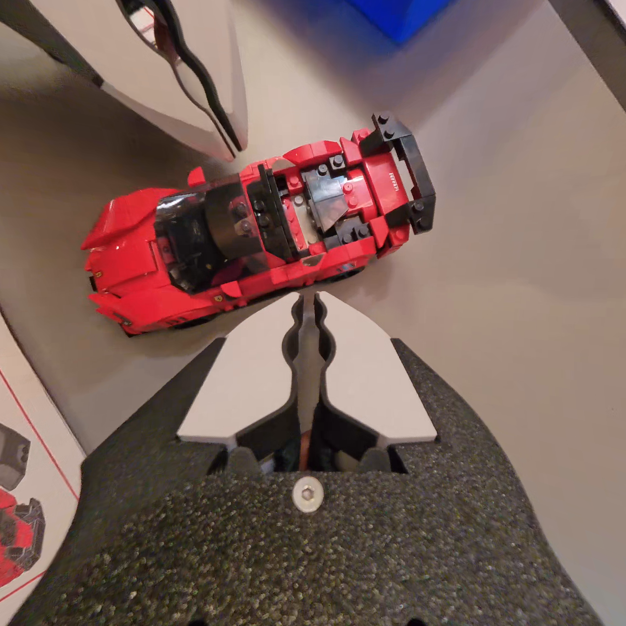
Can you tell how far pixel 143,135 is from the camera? 16.2 centimetres
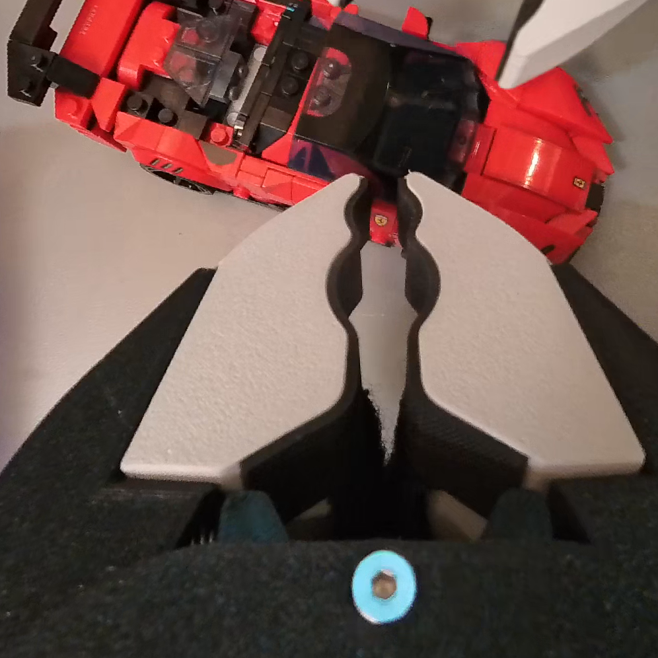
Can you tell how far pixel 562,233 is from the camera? 14.5 centimetres
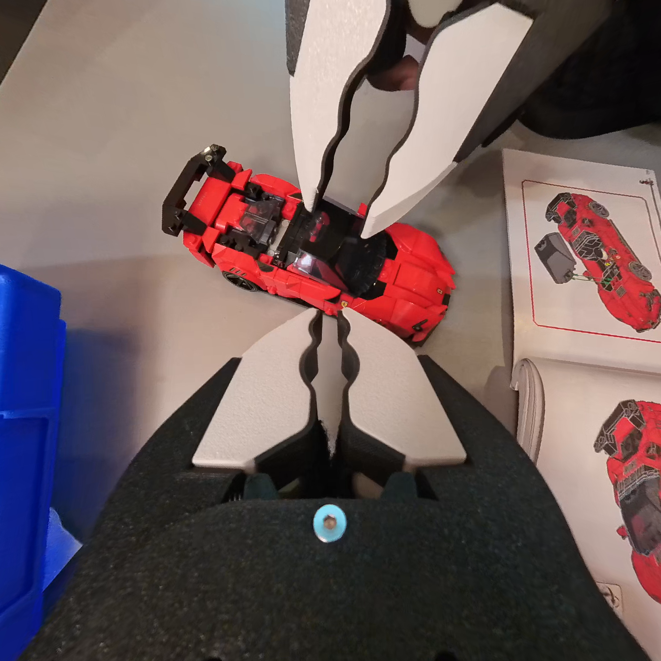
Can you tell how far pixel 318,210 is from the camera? 15.6 centimetres
